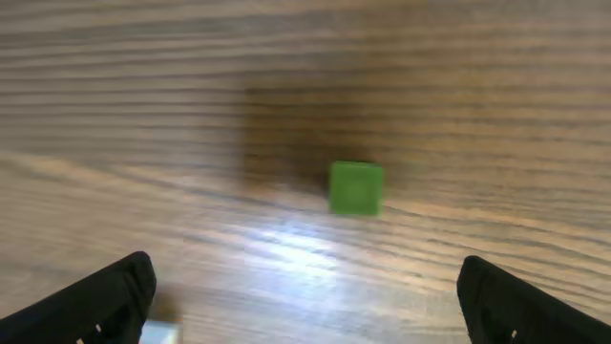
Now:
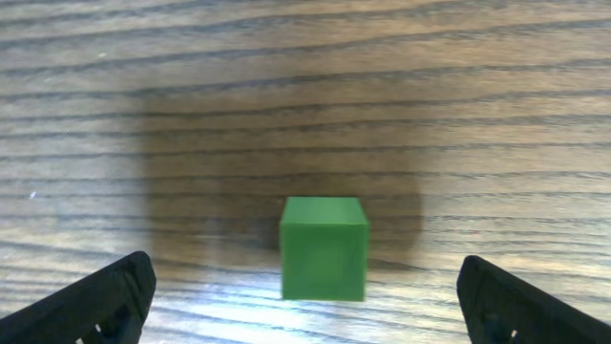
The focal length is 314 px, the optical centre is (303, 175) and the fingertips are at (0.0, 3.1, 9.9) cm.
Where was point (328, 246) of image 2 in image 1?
[358, 181]
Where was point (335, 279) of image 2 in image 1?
[361, 202]
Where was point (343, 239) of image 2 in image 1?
[367, 177]
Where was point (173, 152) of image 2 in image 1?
[264, 125]
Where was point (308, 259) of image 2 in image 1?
[346, 188]
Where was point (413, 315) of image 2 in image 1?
[411, 248]
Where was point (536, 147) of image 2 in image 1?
[491, 138]
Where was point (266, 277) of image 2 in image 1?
[314, 215]
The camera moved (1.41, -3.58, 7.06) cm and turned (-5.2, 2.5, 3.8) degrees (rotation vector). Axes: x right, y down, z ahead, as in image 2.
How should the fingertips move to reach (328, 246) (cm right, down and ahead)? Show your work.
Match in image 1: (358, 181)
Lens distortion: small
Without the rotation = (358, 181) rotated by (5.2, -2.5, -3.8) degrees = (343, 149)
Parallax in y = 149 - 246 = -97 px
Pixels from centre = 149 - 175 = -26 px
Depth = (focal length * move down - pixels from centre * move ahead) / parallax = (314 * (-3.58) - (-26) * 7.06) / (-97) = (-1124.12 - (-183.56)) / (-97) = -940.56 / (-97) = 9.7 cm
Right of the camera = (x - centre x) * depth / focal length = (328 - 303) * 9.7 / 314 = 0.8 cm
Down from the camera = (y - centre y) * depth / focal length = (246 - 175) * 9.7 / 314 = 2.2 cm
From the fingertips = (right, down, depth) - fingertips = (0.8, 2.2, 9.7) - (0.0, 3.1, 9.9) = (0.8, -0.9, -0.2) cm
Between the fingers? yes
